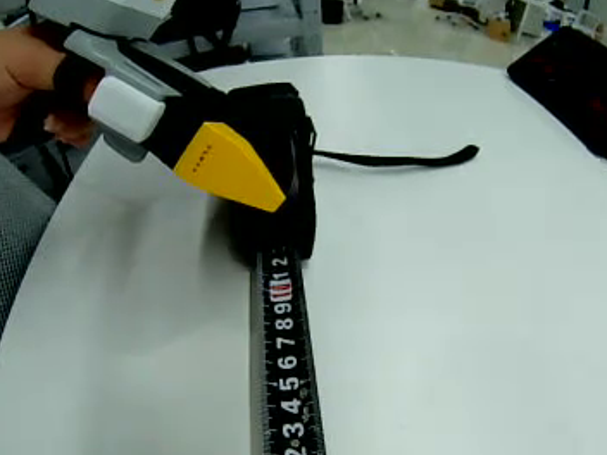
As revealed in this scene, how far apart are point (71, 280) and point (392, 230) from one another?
8.56 inches

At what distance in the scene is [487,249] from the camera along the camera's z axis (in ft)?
0.70

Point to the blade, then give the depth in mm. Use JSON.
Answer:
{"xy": [281, 374], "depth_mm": 135}

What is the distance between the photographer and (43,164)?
1.25m

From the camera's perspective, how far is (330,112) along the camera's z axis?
1.132 feet

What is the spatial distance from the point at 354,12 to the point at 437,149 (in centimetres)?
408.5

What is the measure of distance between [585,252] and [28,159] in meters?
1.75

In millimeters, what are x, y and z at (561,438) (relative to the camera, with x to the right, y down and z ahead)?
(132, 98, 126)

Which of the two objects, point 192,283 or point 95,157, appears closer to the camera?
point 192,283

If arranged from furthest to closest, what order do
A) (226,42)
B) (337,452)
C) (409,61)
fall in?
1. (226,42)
2. (409,61)
3. (337,452)

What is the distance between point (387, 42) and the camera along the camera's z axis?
2780 millimetres

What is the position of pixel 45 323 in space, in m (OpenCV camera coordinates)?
(-0.168, 0.054, 0.187)

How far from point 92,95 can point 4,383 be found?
179 mm

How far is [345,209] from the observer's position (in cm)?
24.4

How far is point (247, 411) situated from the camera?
15.0 centimetres

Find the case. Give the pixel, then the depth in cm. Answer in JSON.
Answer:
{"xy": [271, 140], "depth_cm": 17.7}

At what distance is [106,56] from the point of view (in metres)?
0.14

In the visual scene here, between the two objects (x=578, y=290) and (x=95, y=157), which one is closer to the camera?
(x=578, y=290)

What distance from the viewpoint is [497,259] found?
209 mm
